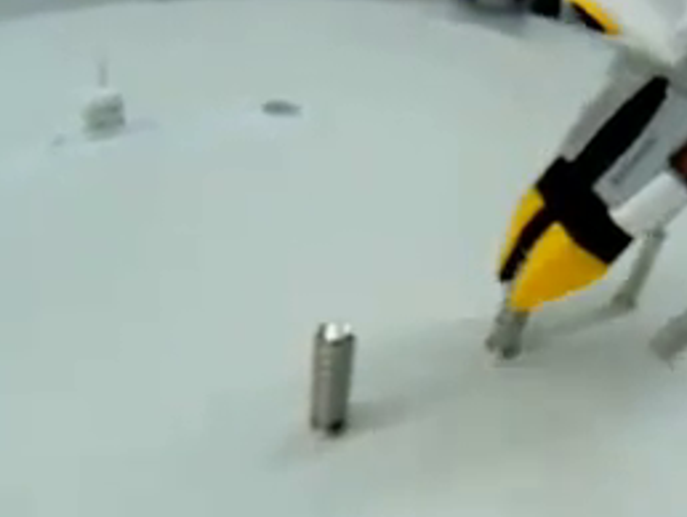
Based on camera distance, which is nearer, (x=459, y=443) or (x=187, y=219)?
(x=459, y=443)

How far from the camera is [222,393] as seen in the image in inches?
10.00

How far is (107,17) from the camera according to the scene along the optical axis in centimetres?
80.1

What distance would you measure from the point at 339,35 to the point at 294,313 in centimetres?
60.6

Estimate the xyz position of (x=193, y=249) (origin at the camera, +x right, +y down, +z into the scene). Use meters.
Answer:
(-0.093, -0.006, 0.340)

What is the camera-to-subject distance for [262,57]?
665mm

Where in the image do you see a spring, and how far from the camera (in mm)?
(334, 379), 220 mm

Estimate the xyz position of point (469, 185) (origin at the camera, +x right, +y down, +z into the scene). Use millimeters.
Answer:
(100, -59, 445)

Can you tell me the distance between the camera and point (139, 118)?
1.600ft

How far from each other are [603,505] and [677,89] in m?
0.184

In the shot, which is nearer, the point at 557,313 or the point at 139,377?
the point at 139,377

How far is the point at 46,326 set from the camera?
27.6cm

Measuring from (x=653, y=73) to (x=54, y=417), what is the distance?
30.9cm

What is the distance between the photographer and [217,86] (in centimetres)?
56.4

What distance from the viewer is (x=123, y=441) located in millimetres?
227

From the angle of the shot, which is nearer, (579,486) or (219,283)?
(579,486)

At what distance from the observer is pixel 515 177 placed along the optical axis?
468 mm

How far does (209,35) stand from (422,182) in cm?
46.0
